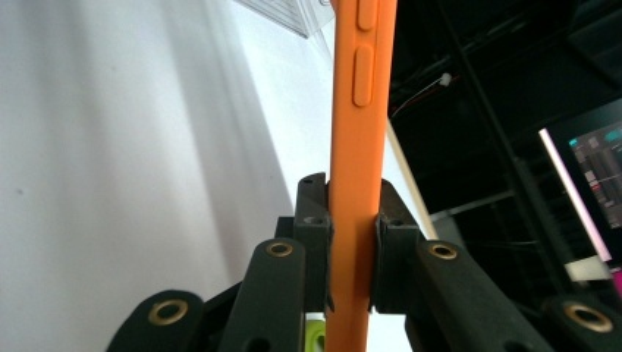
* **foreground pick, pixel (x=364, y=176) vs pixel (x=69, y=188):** Pixel (x=364, y=176).
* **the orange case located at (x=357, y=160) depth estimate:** 7.6 cm.
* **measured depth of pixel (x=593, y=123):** 112.3 cm.
